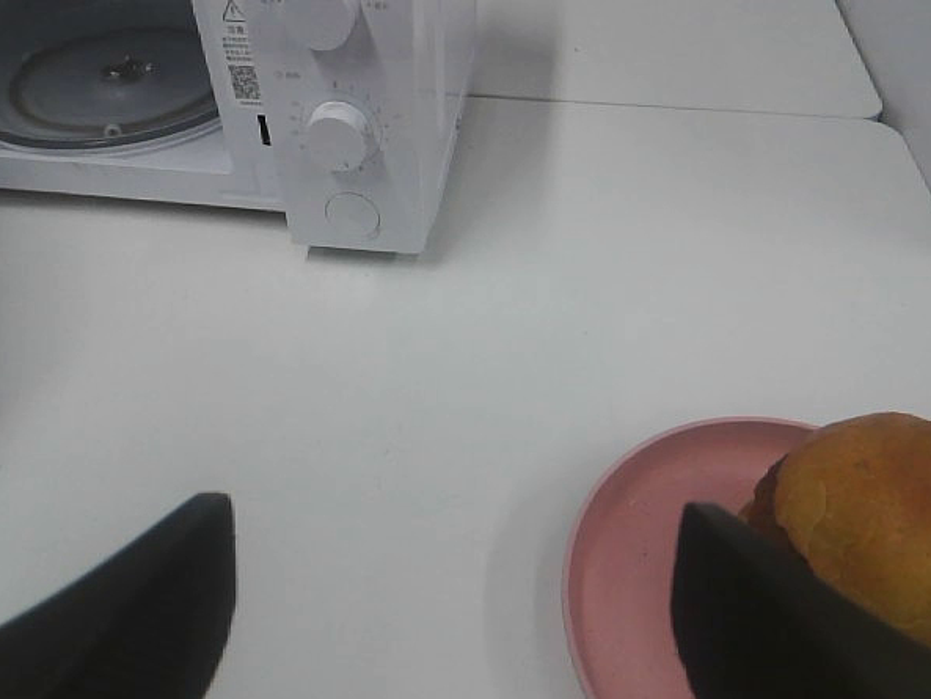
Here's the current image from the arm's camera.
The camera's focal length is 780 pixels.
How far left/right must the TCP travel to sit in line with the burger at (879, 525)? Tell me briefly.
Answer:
Something like 13.3 cm right.
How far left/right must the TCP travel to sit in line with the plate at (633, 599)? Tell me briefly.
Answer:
Something like 7.6 cm right.
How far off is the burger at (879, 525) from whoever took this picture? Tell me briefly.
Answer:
25.7 cm, roughly.
